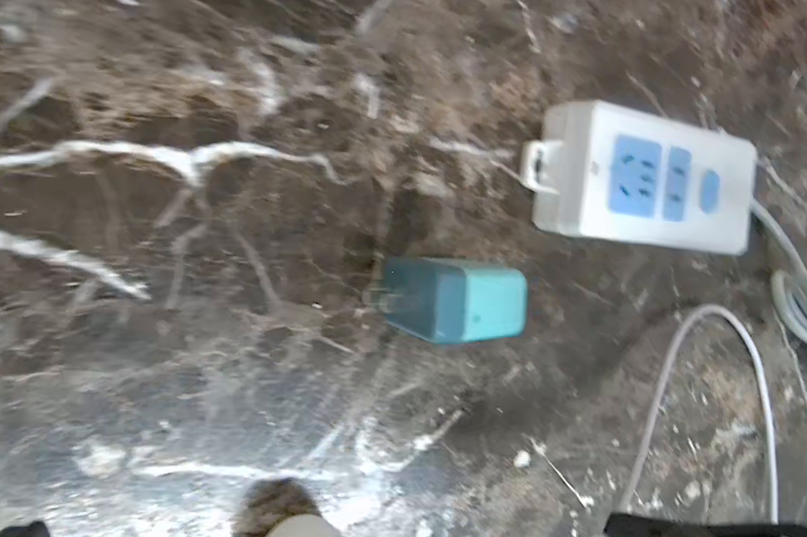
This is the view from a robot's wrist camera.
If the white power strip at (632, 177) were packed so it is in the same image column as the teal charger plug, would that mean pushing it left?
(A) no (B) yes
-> B
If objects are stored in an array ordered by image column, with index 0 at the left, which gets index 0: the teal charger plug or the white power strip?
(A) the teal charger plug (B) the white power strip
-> A
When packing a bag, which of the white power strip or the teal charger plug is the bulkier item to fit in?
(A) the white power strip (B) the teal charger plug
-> A
